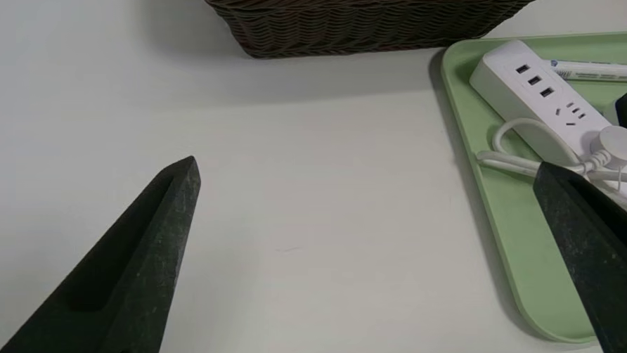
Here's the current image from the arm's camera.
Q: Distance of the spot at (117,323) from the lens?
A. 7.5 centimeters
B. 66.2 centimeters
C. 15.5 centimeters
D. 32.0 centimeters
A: A
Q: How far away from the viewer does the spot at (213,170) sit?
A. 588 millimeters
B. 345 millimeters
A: B
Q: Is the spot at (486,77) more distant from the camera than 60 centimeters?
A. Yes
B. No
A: B
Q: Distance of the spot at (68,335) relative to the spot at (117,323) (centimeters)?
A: 0.7 centimeters
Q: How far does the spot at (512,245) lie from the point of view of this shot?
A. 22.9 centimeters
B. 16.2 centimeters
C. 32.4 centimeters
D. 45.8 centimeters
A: C
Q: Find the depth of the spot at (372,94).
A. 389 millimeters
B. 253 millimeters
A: A
